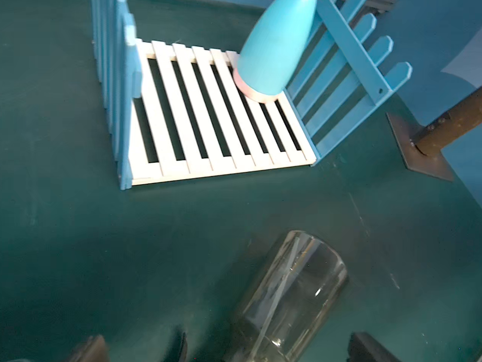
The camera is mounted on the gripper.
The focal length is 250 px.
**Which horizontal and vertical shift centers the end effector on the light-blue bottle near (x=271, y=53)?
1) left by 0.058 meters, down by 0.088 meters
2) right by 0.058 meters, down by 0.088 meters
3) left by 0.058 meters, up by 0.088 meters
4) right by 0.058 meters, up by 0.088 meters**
4

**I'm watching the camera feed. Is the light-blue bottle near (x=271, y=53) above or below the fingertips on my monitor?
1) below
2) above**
2

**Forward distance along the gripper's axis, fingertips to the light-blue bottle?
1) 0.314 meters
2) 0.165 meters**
1

